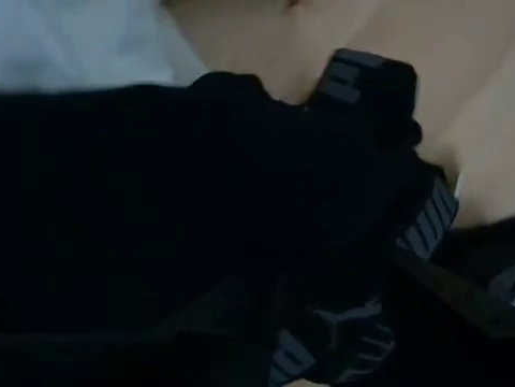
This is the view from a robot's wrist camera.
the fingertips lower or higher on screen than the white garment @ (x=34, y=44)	lower
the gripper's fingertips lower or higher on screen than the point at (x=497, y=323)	higher
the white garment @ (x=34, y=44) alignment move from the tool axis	left 4.2 inches, then up 2.6 inches
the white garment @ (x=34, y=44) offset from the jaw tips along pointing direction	1.6 inches
